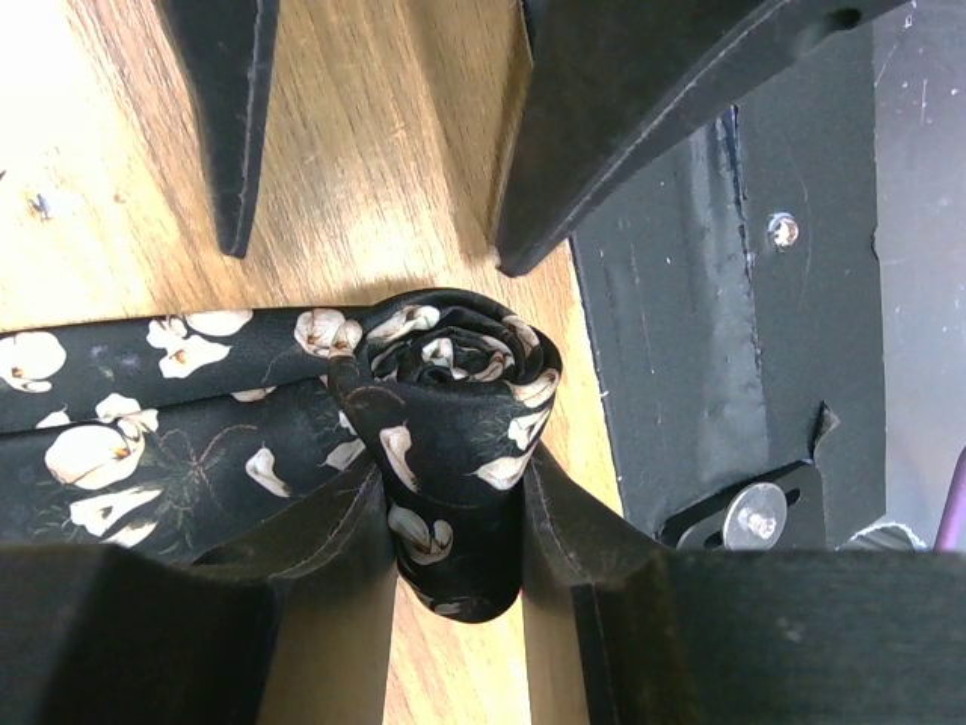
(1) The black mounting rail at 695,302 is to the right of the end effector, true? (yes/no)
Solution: yes
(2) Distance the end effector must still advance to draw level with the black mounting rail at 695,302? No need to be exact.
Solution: About 5 centimetres, forward only.
